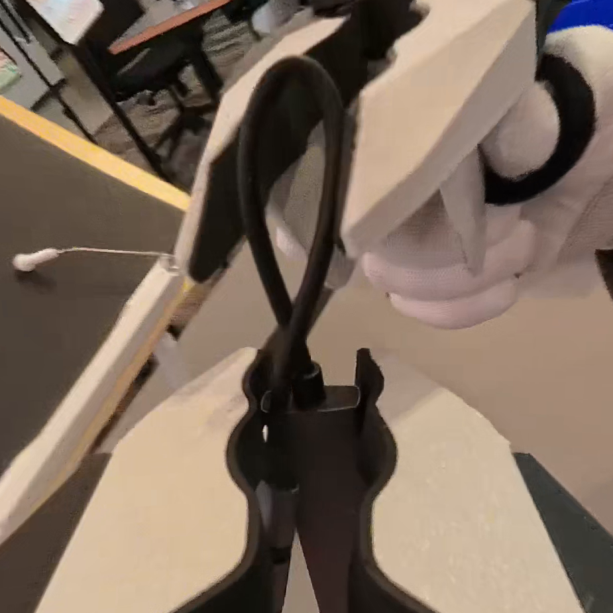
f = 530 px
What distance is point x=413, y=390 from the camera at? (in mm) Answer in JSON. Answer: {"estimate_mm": 107}
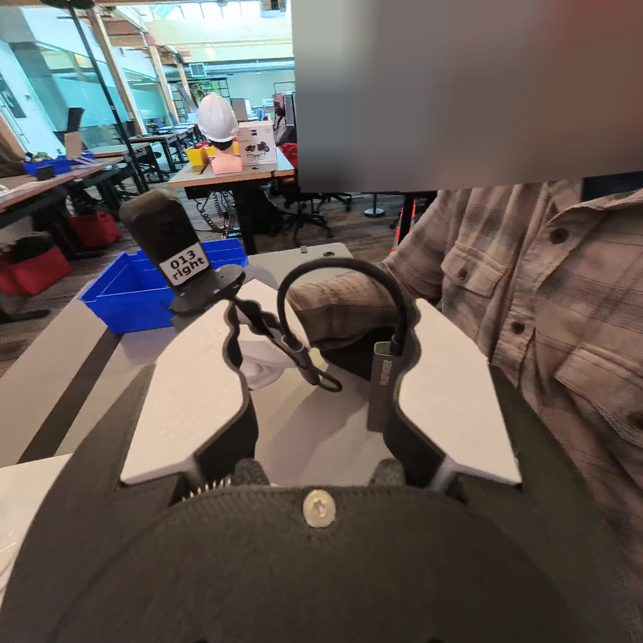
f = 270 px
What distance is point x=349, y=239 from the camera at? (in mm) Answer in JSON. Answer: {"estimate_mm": 2717}
